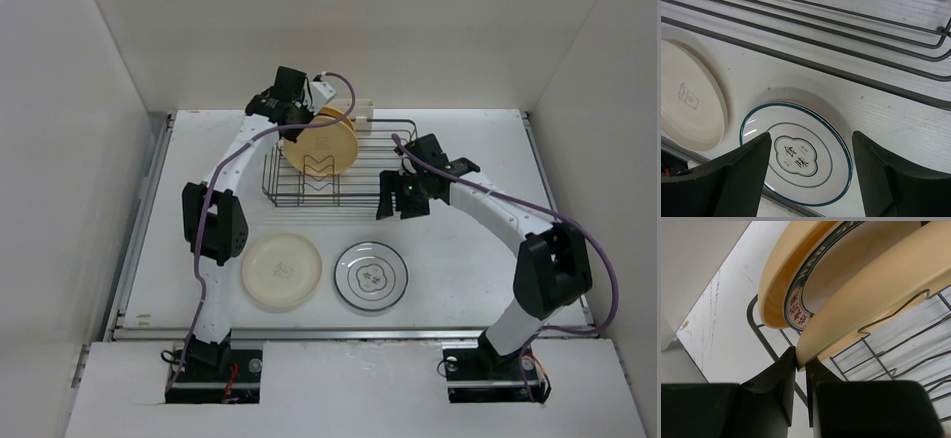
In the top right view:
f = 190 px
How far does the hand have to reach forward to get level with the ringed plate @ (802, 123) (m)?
0.073 m
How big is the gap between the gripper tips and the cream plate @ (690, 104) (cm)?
29.5 cm
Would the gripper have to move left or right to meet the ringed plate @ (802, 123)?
left
